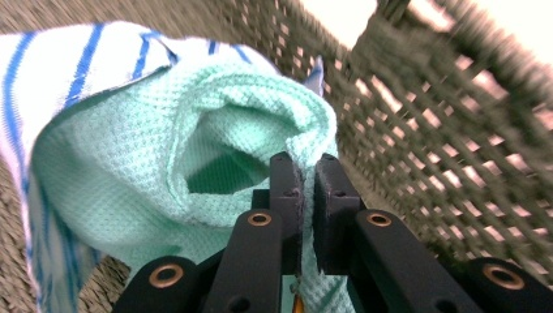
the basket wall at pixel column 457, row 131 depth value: 0.10 meters
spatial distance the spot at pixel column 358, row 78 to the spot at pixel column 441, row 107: 0.04 meters
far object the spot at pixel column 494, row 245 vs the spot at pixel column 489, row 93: The spot at pixel column 494, row 245
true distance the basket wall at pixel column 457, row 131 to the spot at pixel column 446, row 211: 0.05 meters
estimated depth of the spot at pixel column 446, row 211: 0.14 meters
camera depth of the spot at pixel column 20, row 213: 0.15 meters
